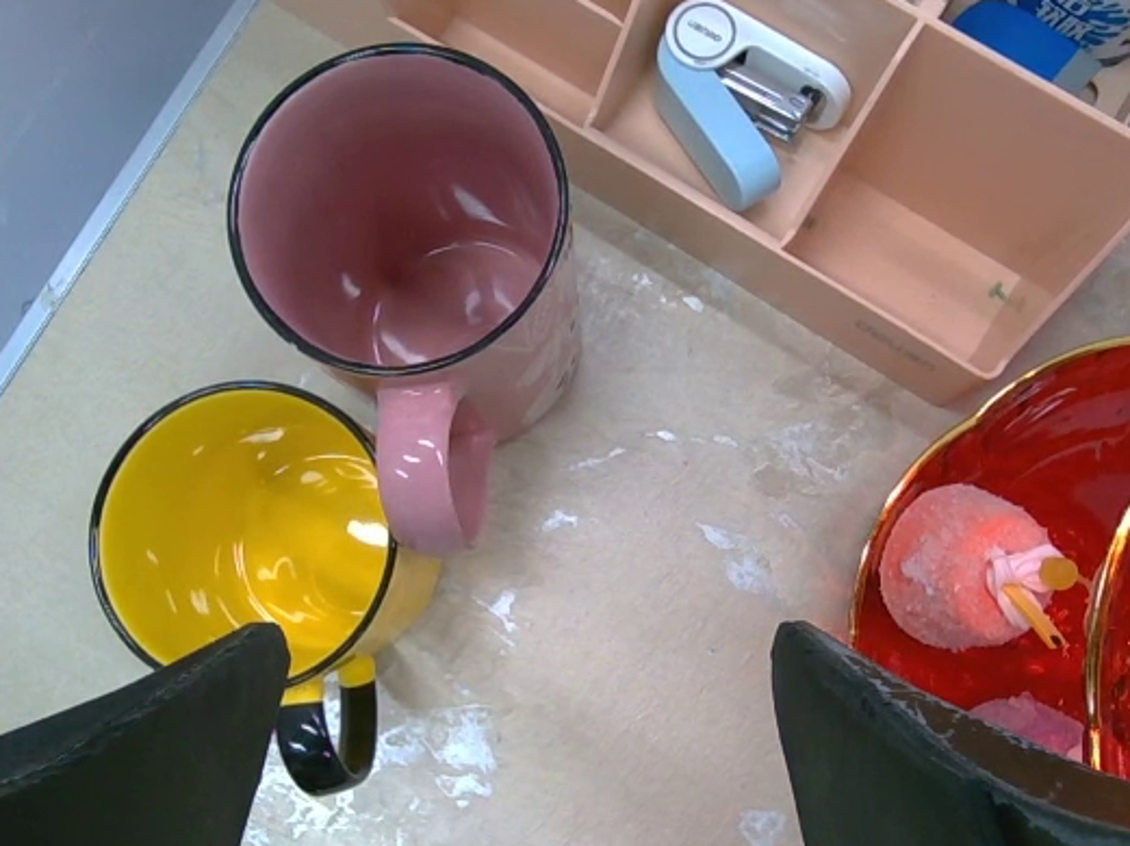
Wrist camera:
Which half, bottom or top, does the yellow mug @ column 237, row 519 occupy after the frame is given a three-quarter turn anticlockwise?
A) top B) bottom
A)
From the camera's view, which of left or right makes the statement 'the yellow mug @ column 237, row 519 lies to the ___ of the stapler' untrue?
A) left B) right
B)
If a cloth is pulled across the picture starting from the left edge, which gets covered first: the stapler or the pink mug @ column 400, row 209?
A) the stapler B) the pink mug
B)
